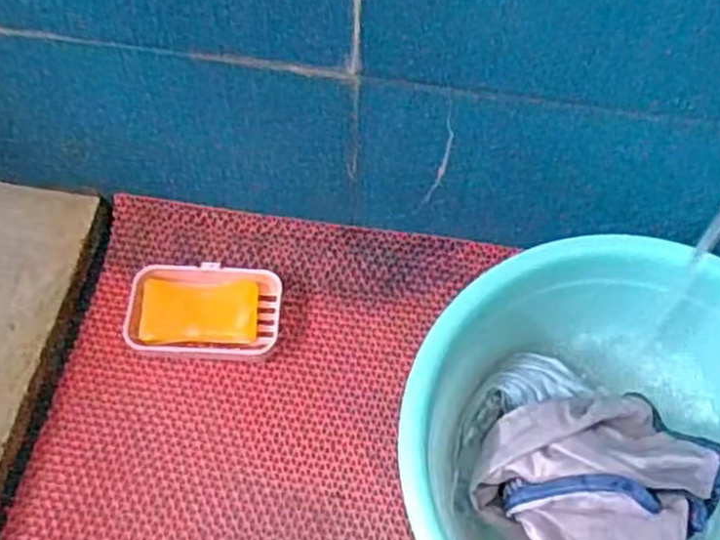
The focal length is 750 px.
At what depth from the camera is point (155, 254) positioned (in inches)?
28.04

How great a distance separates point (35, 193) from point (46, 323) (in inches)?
5.02

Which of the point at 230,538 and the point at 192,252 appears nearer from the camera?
the point at 230,538

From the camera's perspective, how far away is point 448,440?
0.560 metres

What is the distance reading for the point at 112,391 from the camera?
65.7 centimetres

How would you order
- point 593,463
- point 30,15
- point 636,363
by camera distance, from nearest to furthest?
point 593,463 < point 30,15 < point 636,363

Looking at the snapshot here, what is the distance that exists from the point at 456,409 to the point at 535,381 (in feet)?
0.224

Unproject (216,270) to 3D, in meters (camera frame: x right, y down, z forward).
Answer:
(-0.131, 0.002, 0.690)

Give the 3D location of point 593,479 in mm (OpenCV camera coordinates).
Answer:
(164, 147, 512)

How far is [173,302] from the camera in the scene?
67.2 cm

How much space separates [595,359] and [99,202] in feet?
1.575

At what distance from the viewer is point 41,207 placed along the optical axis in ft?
2.301

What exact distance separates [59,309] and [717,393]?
0.572 m

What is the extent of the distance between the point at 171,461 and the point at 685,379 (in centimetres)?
44.1

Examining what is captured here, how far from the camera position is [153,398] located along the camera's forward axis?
65.6 cm

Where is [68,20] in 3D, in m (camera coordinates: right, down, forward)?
(-0.224, -0.192, 0.595)

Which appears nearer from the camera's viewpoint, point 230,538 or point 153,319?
point 230,538

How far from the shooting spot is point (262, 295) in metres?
0.683

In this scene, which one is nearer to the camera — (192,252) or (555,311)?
(555,311)

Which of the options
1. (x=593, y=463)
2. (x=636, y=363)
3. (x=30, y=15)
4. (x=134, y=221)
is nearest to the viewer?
(x=593, y=463)

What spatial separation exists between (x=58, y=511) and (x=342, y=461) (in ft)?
0.765

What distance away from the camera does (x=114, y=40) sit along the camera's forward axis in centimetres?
61.2

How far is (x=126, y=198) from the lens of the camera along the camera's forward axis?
2.340 ft
